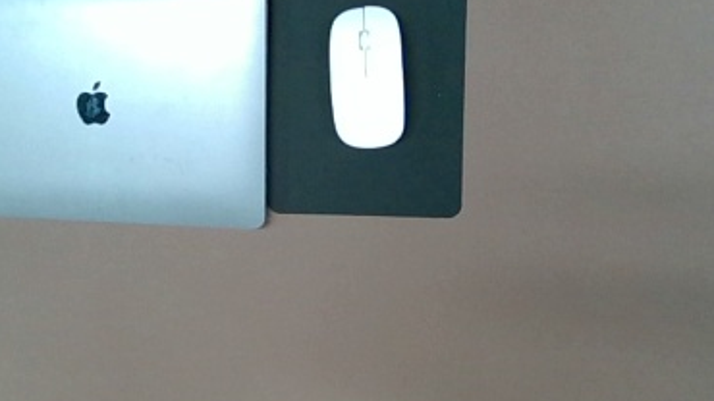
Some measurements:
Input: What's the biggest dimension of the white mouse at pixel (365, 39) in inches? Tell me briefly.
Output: About 4.4 inches, I think.
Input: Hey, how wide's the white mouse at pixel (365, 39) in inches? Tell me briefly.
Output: 2.3 inches
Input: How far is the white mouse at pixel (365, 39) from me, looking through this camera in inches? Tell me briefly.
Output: 23.4 inches, roughly.
